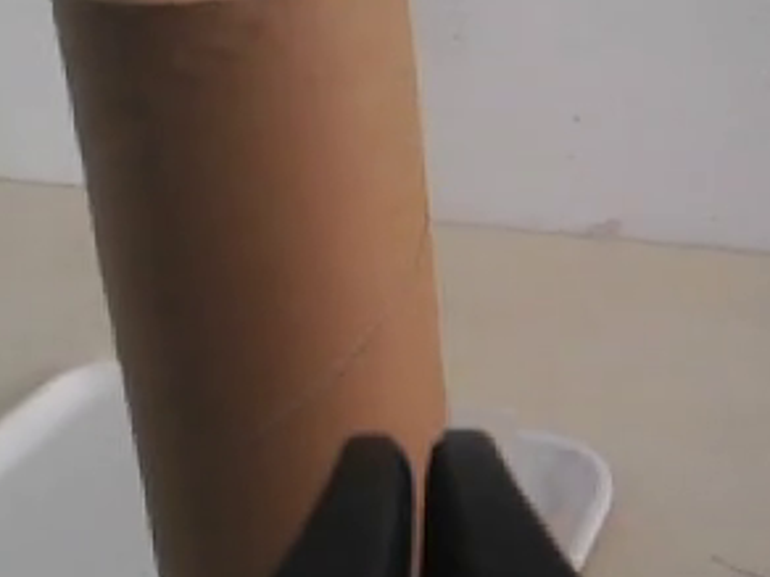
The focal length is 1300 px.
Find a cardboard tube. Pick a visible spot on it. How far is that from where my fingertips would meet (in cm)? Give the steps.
Where the fingertips would meet: pixel (422, 524), depth ≈ 12.0 cm
Cardboard tube: pixel (249, 127), depth ≈ 16.5 cm
Ahead = object depth - fingertip depth = 16.5 - 12.0 = 4.5 cm
Right of the fingertips ≈ -2.2 cm
Down from the fingertips ≈ -3.9 cm
Total distance = √(ahead² + right² + down²) = √(4.5² + (-2.2)² + (-3.9)²) = 6.3 cm
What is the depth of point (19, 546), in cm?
48.7
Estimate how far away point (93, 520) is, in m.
0.498
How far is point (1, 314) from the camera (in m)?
0.670
